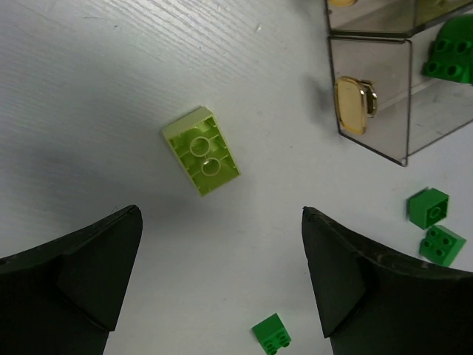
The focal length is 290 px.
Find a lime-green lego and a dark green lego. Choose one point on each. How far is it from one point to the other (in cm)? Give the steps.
Lime-green lego: pixel (194, 137), depth ≈ 17.7 cm
Dark green lego: pixel (440, 247), depth ≈ 34.2 cm
Gap across the image ≈ 29.3 cm
Depth gap = 34.2 - 17.7 = 16.5 cm
Total distance = sqrt(gap across the image^2 + depth gap^2) = sqrt(29.3^2 + 16.5^2) = 33.6 cm
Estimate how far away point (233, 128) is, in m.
0.205
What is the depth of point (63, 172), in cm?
17.9
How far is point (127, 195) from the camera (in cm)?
20.0
